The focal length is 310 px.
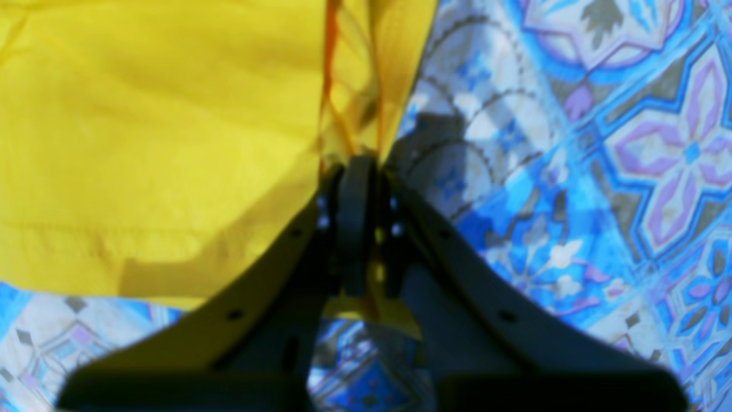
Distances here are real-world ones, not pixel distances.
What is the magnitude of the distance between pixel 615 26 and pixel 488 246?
0.287ft

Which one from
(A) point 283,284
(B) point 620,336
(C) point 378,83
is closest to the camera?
(A) point 283,284

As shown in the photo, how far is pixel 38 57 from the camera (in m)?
0.09

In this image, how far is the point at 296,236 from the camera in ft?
0.28

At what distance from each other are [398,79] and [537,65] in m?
0.05

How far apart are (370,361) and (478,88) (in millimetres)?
123

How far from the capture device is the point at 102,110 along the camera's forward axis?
0.10 metres

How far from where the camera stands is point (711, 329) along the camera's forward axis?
0.16 meters

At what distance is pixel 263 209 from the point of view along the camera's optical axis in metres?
0.10

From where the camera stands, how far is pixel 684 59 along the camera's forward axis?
10.9cm

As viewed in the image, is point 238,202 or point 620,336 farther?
point 620,336

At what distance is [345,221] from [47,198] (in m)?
0.11

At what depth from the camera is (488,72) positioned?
10.5cm

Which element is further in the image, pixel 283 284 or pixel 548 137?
pixel 548 137

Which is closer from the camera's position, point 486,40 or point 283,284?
point 283,284

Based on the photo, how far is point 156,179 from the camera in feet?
0.33

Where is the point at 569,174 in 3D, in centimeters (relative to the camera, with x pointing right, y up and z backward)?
(7.9, 1.2, -12.0)

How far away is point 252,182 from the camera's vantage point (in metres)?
0.10

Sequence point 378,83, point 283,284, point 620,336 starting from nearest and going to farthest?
point 283,284, point 378,83, point 620,336

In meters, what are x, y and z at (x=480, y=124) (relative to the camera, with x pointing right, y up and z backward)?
(0.041, 0.029, -0.111)

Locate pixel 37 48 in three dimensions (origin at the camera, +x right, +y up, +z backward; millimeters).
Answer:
(-99, 48, -93)

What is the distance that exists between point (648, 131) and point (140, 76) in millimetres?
179

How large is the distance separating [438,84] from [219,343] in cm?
9.6
